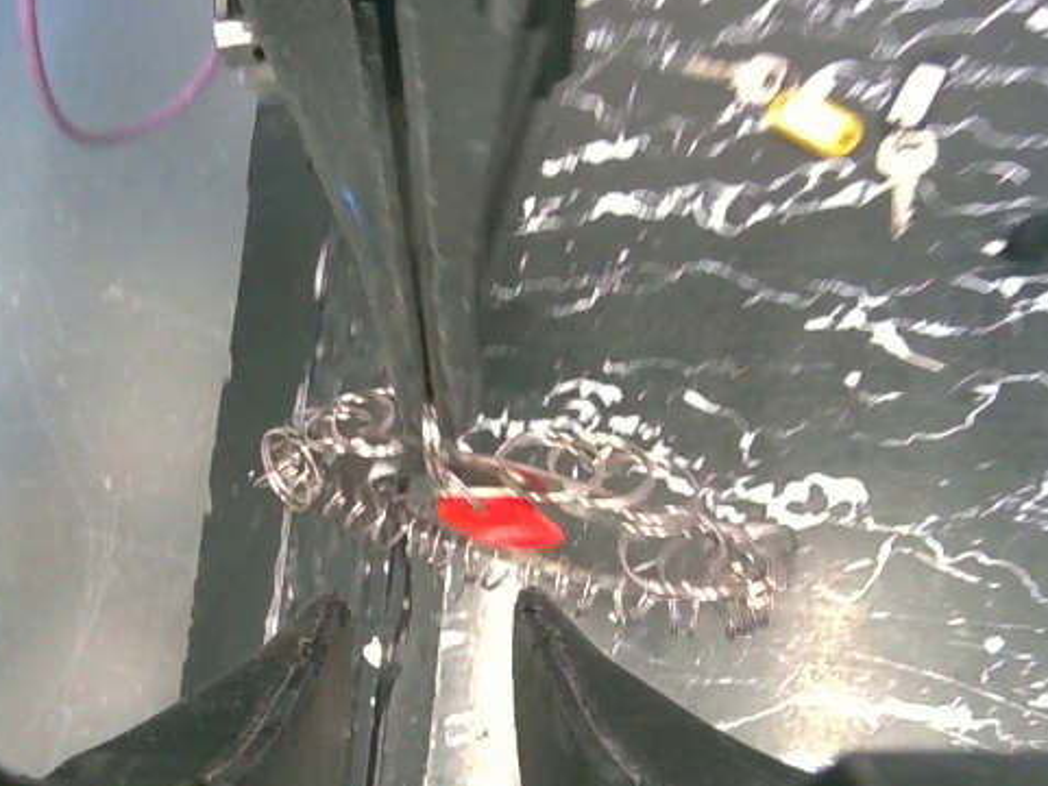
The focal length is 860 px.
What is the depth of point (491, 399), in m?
0.47
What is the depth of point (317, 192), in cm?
52.3
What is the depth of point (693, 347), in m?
0.44
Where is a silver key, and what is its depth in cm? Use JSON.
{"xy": [754, 79], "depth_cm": 45.4}
